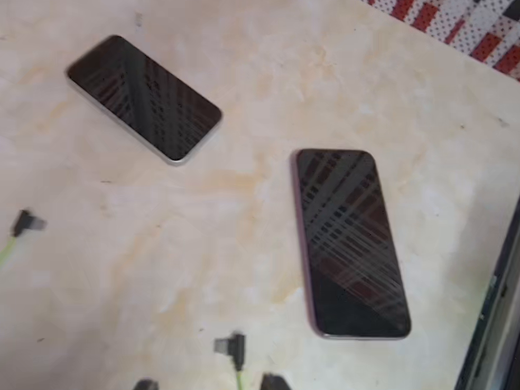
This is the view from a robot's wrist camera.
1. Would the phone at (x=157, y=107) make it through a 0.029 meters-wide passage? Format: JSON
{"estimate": false}
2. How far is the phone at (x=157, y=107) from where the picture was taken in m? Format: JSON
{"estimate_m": 0.329}
